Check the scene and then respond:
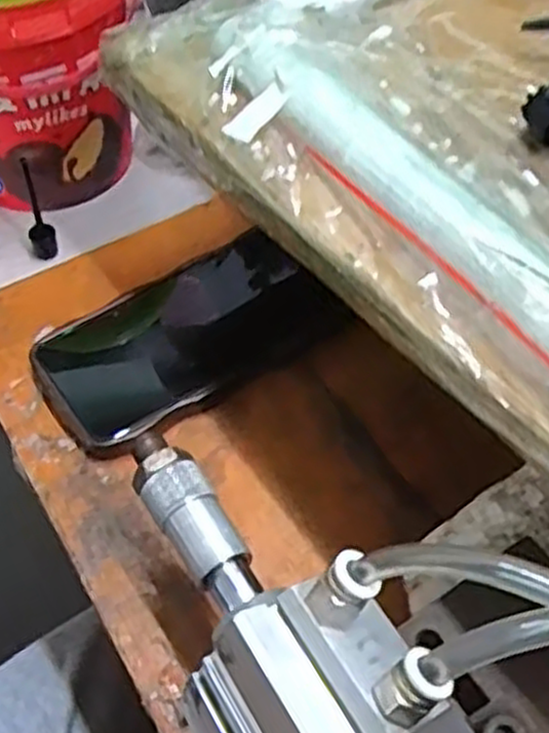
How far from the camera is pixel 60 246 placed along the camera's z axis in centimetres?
45.0

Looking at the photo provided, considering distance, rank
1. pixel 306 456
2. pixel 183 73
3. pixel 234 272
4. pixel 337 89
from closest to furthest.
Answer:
pixel 337 89, pixel 183 73, pixel 306 456, pixel 234 272

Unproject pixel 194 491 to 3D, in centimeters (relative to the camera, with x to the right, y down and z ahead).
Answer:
(-2.8, 4.3, 27.1)

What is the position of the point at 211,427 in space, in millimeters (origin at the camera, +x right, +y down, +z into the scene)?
(-30, 29, 376)

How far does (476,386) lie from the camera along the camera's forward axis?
228 mm

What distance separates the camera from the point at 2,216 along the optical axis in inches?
18.43

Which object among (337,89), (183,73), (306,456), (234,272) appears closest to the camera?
(337,89)

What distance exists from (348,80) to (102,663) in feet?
1.162

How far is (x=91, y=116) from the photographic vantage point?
1.438 ft

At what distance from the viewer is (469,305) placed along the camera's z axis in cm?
23.5

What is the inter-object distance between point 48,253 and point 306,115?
8.55 inches

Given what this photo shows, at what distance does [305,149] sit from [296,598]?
152 mm

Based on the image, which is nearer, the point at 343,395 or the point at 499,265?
the point at 499,265

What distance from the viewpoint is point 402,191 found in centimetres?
25.7

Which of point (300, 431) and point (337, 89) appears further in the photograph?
point (300, 431)

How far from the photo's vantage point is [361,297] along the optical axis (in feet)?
0.841

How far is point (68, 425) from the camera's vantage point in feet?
1.196

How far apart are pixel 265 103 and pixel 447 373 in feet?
0.414

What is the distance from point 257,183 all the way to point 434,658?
0.169m

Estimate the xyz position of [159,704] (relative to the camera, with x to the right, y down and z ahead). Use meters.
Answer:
(-0.044, 0.131, 0.295)

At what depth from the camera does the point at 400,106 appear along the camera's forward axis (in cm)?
29.0

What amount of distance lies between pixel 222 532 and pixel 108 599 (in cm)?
8.9

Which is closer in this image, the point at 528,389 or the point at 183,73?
the point at 528,389
